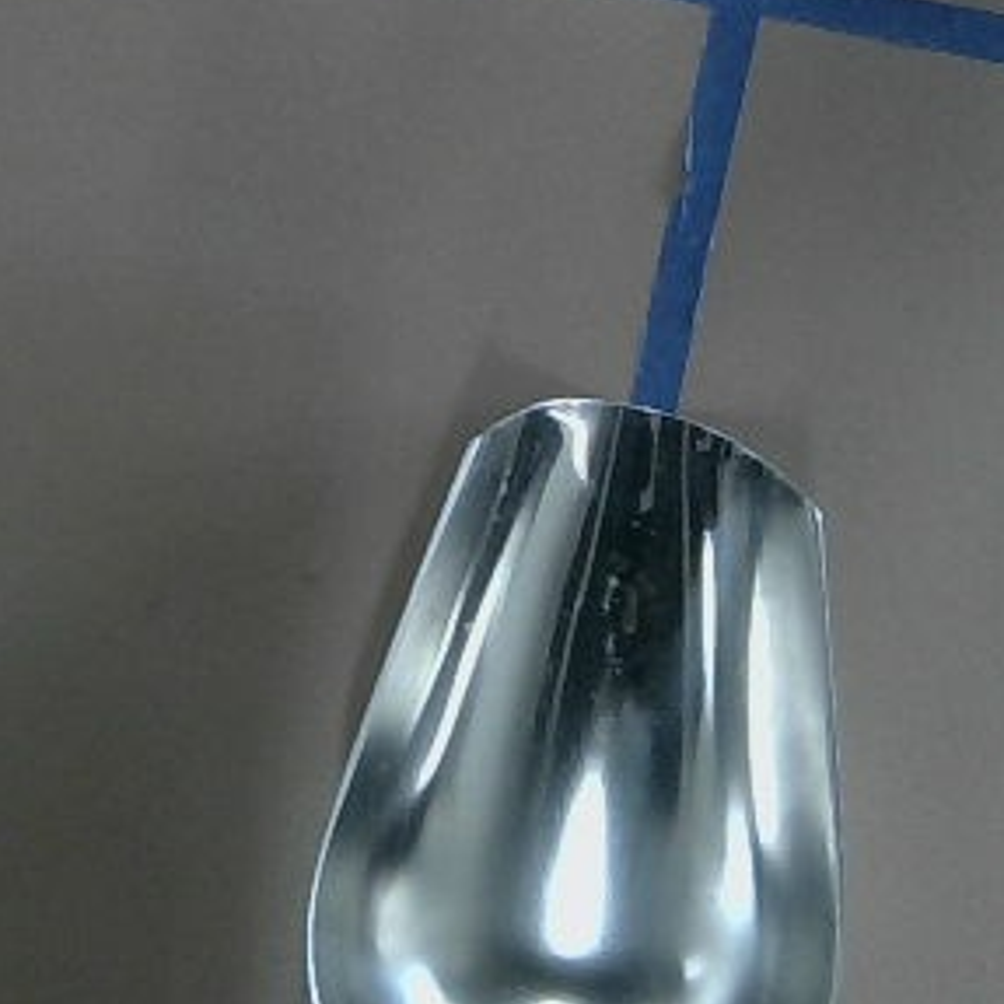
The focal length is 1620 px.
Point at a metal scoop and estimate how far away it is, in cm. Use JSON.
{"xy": [575, 872], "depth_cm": 30.5}
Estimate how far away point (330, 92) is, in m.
0.338
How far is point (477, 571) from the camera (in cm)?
31.6
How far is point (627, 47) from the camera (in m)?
0.336
